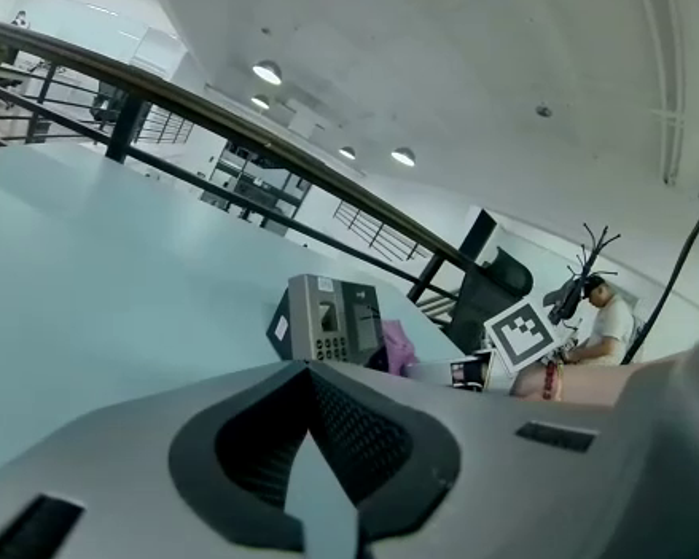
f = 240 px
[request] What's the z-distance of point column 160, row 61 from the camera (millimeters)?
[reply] Maybe 2445mm.
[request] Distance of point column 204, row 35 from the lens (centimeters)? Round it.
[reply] Roughly 236cm.
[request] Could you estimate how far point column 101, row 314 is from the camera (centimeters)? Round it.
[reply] It's 16cm away.
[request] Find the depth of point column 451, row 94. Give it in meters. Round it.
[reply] Its depth is about 3.07m.
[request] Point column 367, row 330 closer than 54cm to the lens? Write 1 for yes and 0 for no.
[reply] 1
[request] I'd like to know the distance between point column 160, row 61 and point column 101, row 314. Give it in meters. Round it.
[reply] Around 5.68m, point to point.
